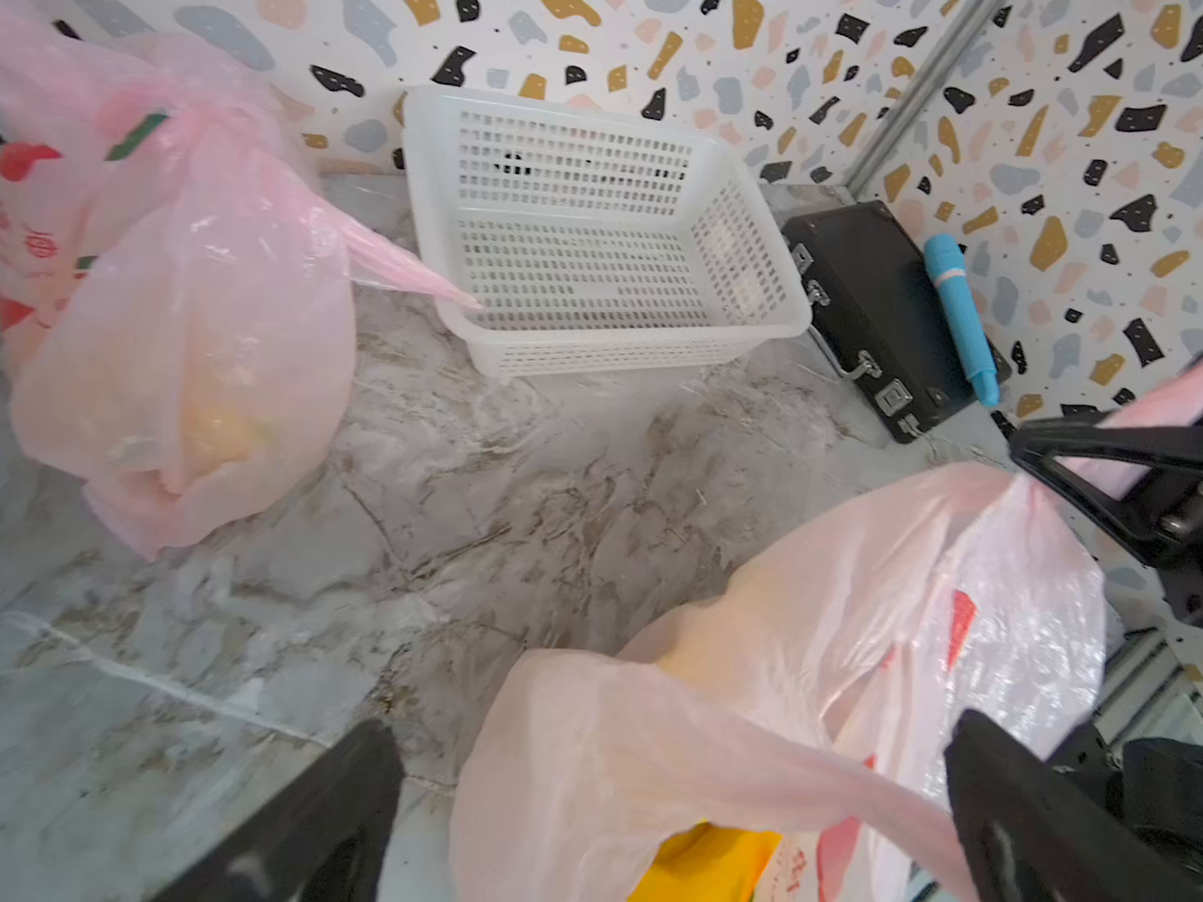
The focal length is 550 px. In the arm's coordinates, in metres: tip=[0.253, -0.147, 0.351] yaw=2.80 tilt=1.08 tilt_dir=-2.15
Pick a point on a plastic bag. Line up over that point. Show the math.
Plastic bag: pixel (170, 257)
Where the gripper would land: (469, 786)
Gap right in the picture ≈ -0.190 m
Gap up in the picture ≈ 0.198 m
Picture right, in the arm's axes = (cos(yaw), sin(yaw)) = (cos(2.80), sin(2.80)) = (-0.942, 0.335)
Picture up, in the arm's axes = (-sin(yaw), cos(yaw)) = (-0.335, -0.942)
Move = gap right · picture right + gap up · picture up = -0.190 · (-0.942, 0.335) + 0.198 · (-0.335, -0.942) = (0.113, -0.250) m
New position = tip + move = (0.253, -0.147) + (0.113, -0.250) = (0.366, -0.397) m
Length of the move = √(0.113² + (-0.250)²) = 0.274 m
Lined up to begin with (within 0.02 m)? 0.274 ≥ 0.02, so no
